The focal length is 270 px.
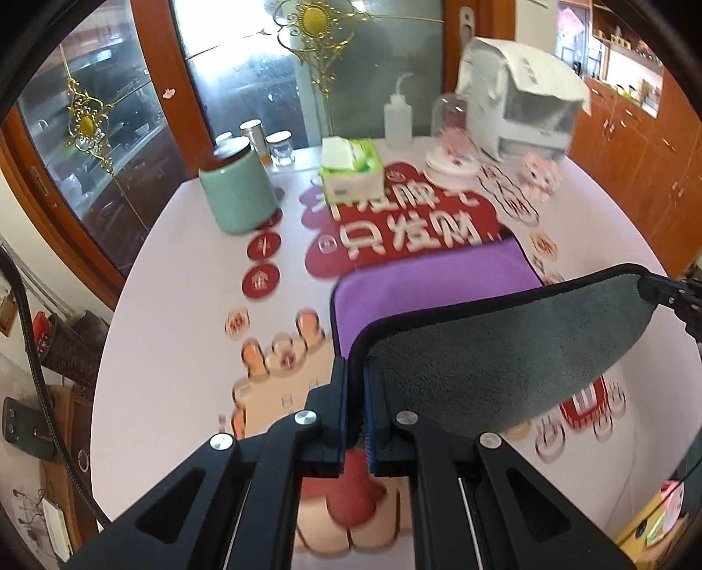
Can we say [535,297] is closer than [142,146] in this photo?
Yes

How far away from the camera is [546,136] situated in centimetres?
40.3

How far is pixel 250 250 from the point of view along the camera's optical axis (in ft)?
1.292

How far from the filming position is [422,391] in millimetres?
129

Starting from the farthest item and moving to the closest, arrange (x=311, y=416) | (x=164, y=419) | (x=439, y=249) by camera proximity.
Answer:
(x=439, y=249) → (x=164, y=419) → (x=311, y=416)

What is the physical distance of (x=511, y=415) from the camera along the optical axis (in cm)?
13.4

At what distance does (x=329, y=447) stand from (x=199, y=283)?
0.377 metres

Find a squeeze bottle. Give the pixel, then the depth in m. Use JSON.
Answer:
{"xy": [398, 116], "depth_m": 0.480}

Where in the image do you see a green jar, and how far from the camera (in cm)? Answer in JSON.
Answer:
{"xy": [239, 193], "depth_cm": 36.0}

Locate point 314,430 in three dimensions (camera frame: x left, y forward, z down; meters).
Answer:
(0.010, 0.075, 0.041)

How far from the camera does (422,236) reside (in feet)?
1.239

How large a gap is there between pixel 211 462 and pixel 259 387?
0.762ft

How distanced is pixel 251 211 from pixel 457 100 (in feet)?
1.279

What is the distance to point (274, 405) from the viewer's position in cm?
26.0

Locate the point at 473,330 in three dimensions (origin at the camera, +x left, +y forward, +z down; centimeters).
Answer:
(-7.1, 14.2, 1.9)

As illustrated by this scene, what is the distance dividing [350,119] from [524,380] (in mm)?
744

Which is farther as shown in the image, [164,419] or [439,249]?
[439,249]

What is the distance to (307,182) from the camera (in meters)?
0.488

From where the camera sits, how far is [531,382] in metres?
0.135

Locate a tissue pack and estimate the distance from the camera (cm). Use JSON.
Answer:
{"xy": [351, 169], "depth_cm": 38.9}
